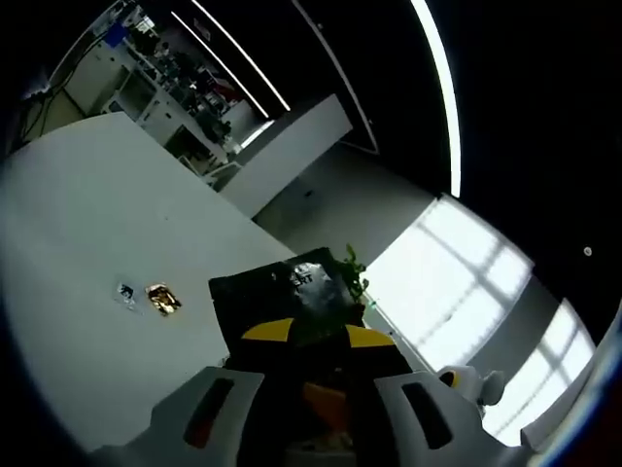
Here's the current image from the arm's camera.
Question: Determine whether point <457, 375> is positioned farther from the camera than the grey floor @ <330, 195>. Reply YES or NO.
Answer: NO

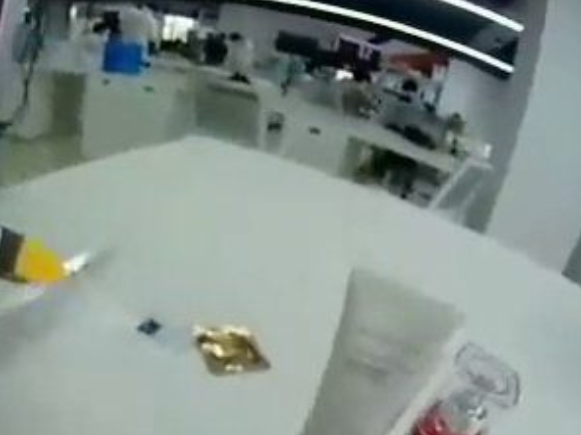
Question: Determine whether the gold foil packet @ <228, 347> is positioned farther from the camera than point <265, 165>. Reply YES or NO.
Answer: NO

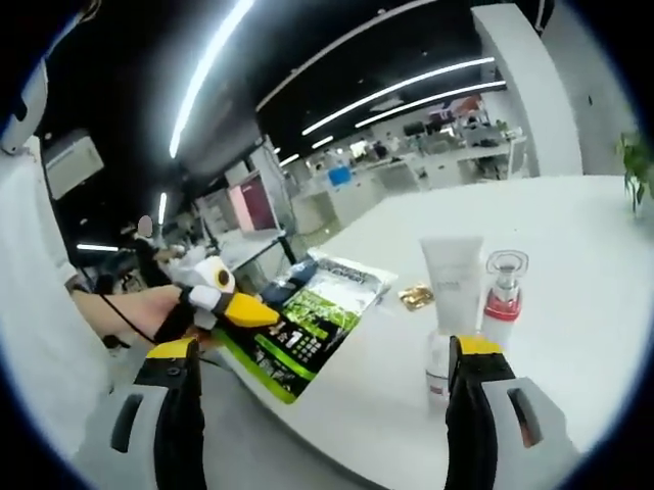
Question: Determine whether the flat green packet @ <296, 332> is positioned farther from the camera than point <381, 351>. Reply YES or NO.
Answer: NO

